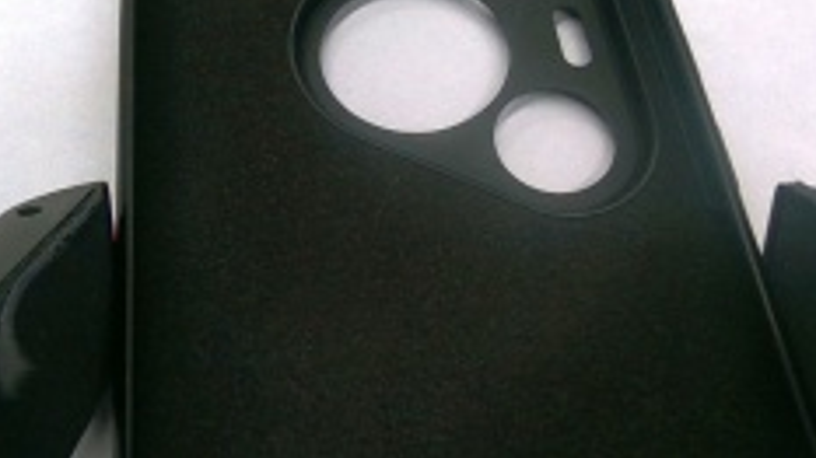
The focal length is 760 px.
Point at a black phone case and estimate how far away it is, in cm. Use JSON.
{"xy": [474, 431], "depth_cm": 8.4}
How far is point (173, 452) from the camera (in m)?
0.08
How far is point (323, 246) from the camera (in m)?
0.09
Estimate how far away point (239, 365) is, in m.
0.09
